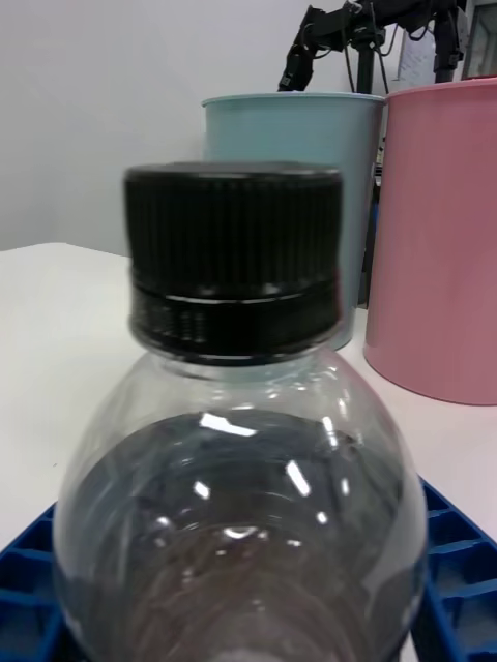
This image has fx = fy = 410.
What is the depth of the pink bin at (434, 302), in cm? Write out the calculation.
True size ~ 22.2 cm
Opposite edges: (430, 86), (430, 396)
Size in the image = 396 - 86 = 310 px
Distance from the camera = focal length * true size / size in the image = 410 * 22.2 / 310 = 29.4 cm
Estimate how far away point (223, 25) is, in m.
1.71
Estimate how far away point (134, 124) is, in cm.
147.5
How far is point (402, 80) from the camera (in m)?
2.88
